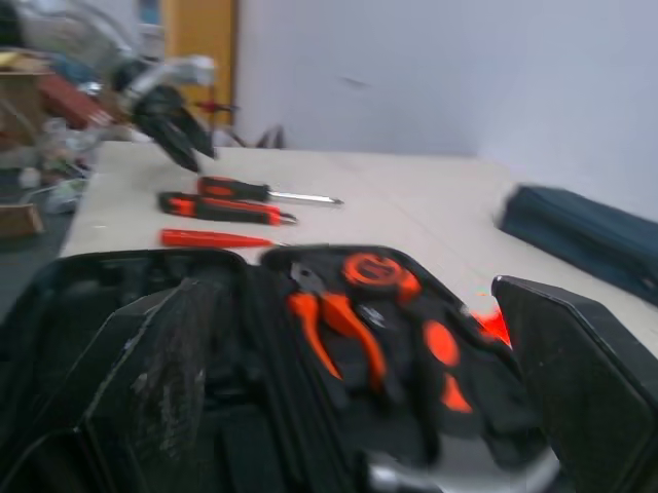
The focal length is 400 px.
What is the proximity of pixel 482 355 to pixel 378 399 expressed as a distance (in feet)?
0.26

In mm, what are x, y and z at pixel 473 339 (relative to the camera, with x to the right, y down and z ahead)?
(99, 65, 276)

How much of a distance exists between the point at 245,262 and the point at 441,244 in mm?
255

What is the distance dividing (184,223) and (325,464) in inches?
12.64

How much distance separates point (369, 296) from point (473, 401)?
0.11m

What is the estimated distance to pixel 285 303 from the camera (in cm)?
29.0

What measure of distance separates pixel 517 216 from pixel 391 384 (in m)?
0.39

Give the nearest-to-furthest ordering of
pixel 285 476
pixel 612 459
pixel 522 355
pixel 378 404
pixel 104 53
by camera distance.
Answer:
pixel 612 459 → pixel 522 355 → pixel 285 476 → pixel 378 404 → pixel 104 53

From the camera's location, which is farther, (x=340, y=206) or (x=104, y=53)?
(x=340, y=206)

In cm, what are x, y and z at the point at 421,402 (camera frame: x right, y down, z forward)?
(5.3, 9.1, 23.1)

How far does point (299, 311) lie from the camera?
0.927 ft

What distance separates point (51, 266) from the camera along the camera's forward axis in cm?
28.5

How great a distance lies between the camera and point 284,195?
0.54 m

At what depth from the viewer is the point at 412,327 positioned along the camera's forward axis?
0.28 m

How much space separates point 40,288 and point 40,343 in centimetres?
5.1

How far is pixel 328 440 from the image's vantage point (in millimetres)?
200

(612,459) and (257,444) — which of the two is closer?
(612,459)

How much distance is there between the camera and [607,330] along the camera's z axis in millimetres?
66

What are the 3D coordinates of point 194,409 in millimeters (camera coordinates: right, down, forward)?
(-26, 32, 79)

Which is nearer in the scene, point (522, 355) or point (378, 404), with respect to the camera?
point (522, 355)

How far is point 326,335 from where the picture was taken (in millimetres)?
277

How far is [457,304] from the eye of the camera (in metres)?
0.32

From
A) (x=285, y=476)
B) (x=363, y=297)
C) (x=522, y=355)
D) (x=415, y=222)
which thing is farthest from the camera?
(x=415, y=222)
